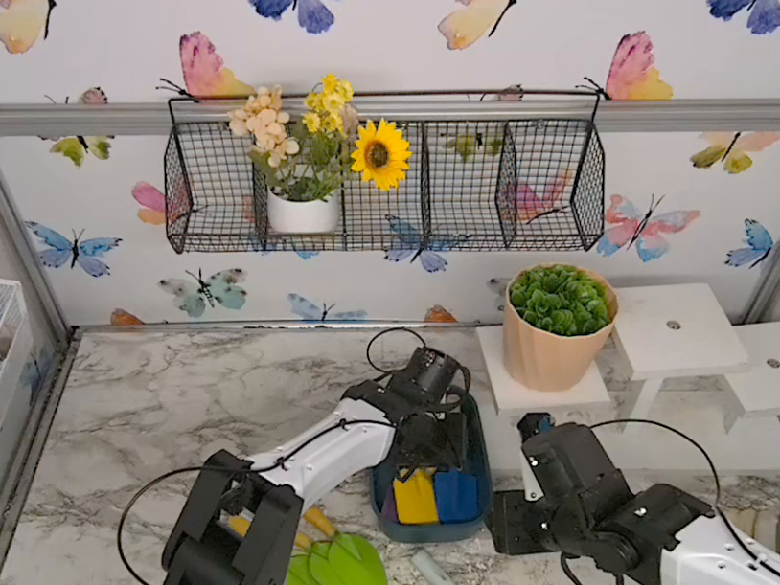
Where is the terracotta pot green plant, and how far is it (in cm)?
(560, 317), 85.2 cm
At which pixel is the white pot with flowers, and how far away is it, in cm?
(315, 143), 87.4 cm
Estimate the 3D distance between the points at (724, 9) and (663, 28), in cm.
7.1
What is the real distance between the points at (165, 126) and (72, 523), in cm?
54.8
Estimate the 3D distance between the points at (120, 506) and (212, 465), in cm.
47.2
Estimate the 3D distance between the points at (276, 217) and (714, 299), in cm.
58.6
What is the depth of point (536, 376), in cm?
91.1
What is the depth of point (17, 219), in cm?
107.8
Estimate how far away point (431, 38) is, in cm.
90.3
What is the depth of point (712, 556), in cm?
54.5
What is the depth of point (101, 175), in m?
1.027
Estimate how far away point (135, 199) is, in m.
1.076
